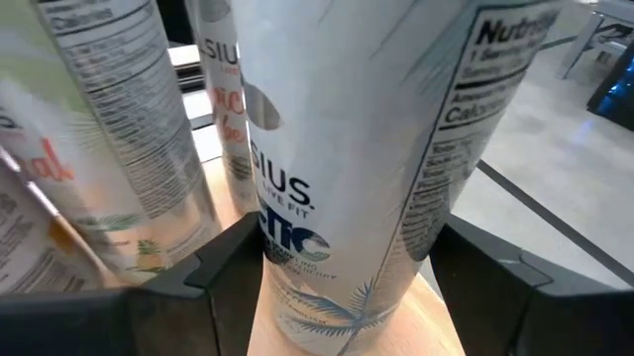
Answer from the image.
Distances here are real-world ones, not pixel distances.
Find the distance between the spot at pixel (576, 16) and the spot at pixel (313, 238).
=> about 4.61 m
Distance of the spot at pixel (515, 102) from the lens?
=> about 2.16 m
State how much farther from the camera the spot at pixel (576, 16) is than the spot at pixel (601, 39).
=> about 1.09 m
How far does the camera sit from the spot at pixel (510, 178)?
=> about 1.64 m
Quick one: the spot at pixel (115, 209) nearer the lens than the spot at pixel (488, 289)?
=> no
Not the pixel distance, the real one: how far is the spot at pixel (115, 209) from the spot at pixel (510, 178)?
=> about 1.87 m
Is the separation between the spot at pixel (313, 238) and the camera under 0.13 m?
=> yes
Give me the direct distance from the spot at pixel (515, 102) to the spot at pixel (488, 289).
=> about 2.52 m
